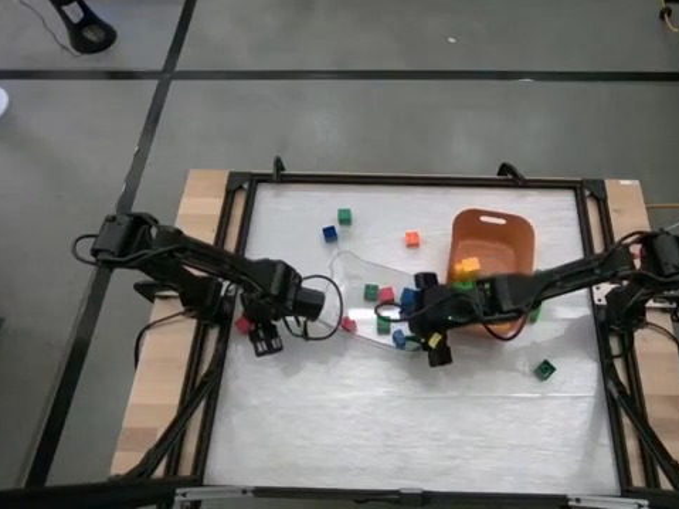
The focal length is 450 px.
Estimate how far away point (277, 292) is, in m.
0.769
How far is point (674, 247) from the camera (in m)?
0.681
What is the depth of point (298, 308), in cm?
85.3
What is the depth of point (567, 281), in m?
0.708
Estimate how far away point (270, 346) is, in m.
0.899
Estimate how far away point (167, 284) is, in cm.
82.5
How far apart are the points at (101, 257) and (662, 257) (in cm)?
84.7
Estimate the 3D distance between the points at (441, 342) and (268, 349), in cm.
34.2
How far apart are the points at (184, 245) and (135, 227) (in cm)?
8.7
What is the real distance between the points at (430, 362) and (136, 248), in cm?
53.3
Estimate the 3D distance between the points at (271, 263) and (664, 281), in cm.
62.3
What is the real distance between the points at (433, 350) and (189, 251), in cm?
45.2
